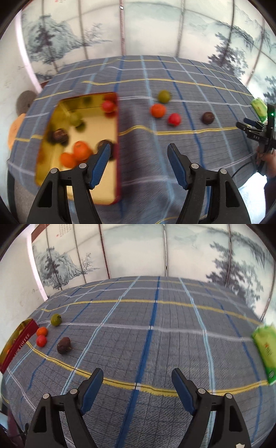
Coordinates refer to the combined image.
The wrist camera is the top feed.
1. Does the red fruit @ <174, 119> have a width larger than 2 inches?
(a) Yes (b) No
(b)
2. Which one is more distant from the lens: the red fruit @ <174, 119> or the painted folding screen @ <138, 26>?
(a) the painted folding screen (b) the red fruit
(a)
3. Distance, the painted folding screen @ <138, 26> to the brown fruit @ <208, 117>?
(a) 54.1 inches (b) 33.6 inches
(b)
